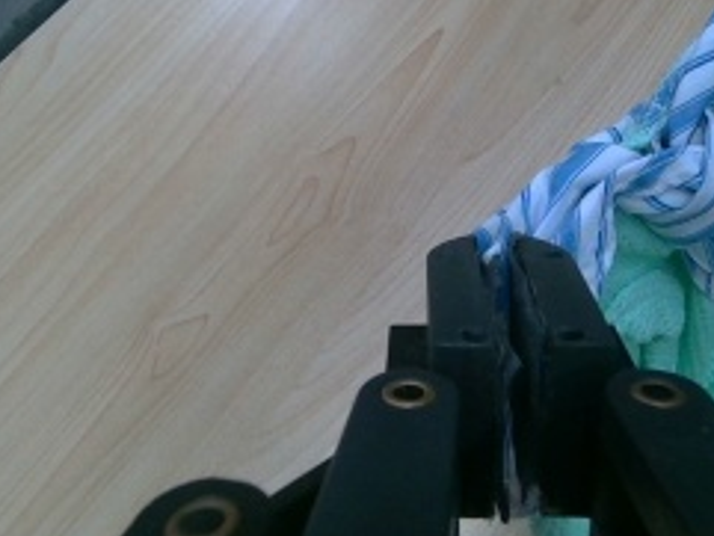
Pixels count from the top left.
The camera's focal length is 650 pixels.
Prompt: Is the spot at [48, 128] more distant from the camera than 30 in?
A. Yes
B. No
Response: B

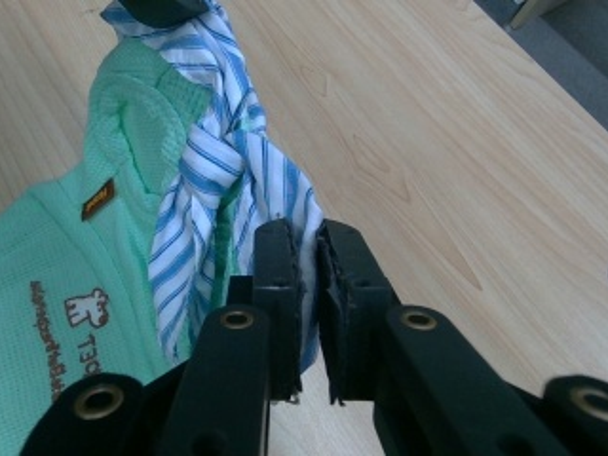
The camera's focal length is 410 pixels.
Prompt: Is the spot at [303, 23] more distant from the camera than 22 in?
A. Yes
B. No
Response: B

